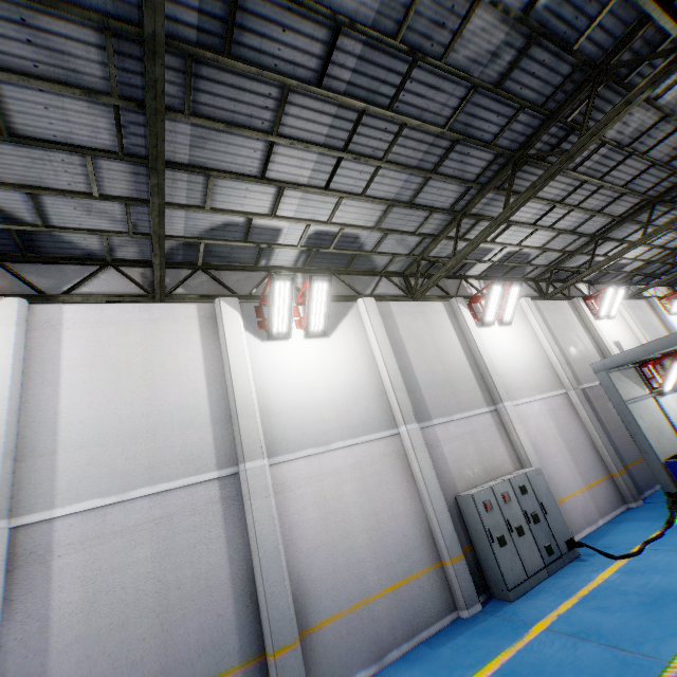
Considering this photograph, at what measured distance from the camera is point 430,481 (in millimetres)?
8258

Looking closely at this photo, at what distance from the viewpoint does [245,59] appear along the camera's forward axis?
16.2 ft

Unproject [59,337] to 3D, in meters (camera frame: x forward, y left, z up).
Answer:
(6.58, 5.42, 0.01)

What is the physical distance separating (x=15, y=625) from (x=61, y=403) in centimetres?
321

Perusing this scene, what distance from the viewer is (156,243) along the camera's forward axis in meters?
6.10

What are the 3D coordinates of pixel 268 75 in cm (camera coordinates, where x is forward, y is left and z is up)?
(512, 107, 398)

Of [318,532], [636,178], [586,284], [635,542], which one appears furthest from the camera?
[586,284]

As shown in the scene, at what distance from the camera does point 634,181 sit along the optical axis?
10.5 metres

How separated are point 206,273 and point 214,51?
4.79m

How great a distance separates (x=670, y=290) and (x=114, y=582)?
103ft

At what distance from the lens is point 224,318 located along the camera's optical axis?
7.95 metres

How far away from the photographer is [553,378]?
498 inches

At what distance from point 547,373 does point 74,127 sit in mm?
14671

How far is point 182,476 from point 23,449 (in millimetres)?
2537

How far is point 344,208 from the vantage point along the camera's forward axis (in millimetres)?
8219

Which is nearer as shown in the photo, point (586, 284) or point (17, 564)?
point (17, 564)

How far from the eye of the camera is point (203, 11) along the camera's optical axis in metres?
4.33

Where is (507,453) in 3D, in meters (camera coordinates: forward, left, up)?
(10.02, -5.00, -3.40)

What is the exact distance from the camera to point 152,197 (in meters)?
5.23

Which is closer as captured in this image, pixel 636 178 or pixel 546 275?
pixel 636 178

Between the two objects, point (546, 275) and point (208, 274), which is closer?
point (208, 274)

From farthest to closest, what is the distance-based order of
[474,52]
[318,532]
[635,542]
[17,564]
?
[635,542], [318,532], [474,52], [17,564]

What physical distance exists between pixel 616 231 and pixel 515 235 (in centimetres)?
521
